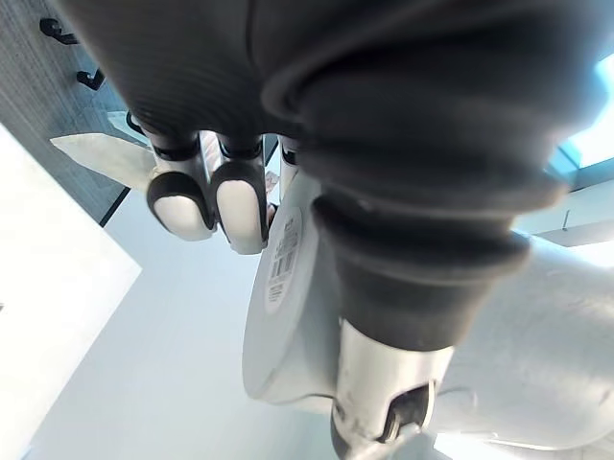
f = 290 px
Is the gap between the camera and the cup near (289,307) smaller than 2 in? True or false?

False.

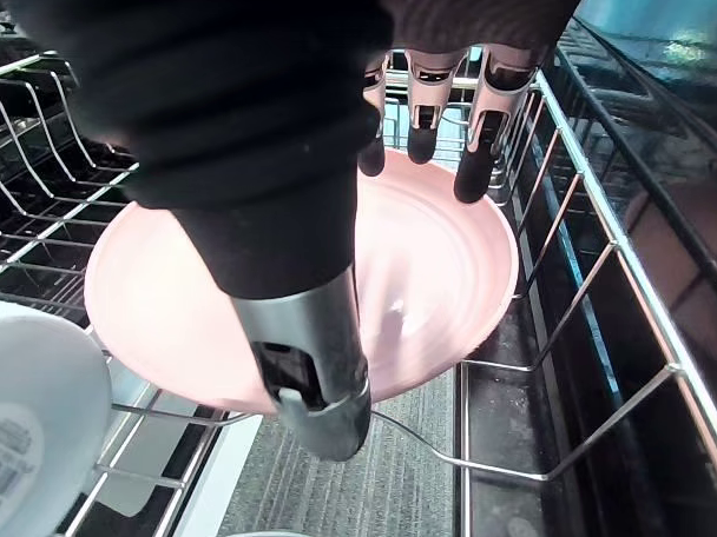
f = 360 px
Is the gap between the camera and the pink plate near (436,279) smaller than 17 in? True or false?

True.

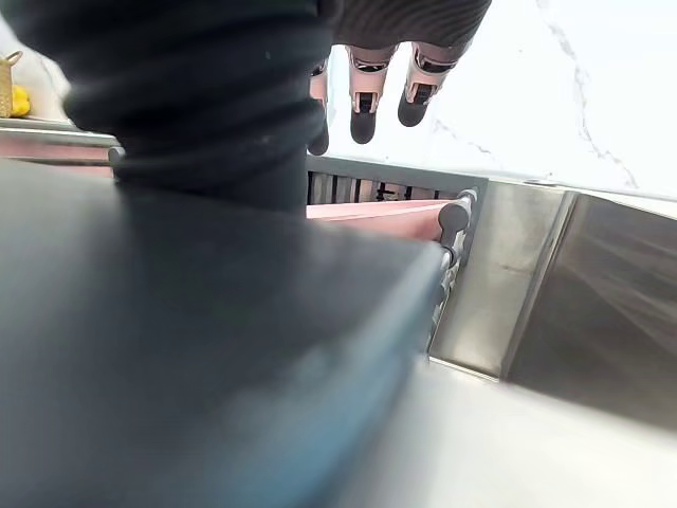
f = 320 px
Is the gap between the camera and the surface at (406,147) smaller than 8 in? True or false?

False.

